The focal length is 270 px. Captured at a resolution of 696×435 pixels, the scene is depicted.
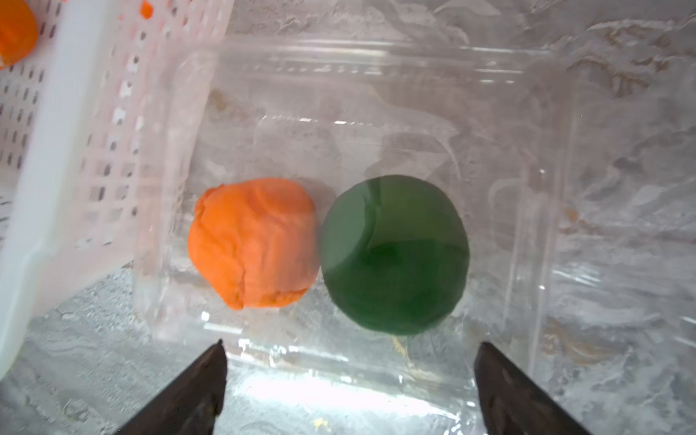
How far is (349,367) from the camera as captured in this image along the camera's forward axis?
0.582ft

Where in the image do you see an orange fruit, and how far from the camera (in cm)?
[254,244], 13.5 cm

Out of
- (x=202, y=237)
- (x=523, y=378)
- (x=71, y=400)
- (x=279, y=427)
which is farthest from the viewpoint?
(x=71, y=400)

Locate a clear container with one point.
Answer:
[377, 63]

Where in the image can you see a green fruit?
(395, 257)

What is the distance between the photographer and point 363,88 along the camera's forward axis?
0.563 feet

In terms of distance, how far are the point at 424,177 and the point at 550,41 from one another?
0.103m

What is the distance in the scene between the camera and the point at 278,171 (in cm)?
18.1

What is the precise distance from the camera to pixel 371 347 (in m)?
0.175

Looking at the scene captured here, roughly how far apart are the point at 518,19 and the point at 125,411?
1.178ft

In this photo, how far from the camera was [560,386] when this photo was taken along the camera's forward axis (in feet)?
0.525

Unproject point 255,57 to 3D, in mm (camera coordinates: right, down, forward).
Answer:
(-64, -103, 181)

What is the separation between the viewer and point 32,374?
213 mm

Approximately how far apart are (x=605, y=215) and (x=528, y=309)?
0.065 m

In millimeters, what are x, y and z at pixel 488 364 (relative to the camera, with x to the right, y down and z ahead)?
(44, 43, 87)

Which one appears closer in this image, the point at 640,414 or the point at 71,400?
the point at 640,414

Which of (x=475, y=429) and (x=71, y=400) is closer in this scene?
(x=475, y=429)

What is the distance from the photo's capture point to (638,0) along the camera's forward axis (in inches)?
5.85

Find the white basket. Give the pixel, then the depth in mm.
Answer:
[64, 134], 83 mm

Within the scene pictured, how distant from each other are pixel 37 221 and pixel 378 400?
0.181 metres

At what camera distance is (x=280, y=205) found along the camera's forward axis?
0.465 ft
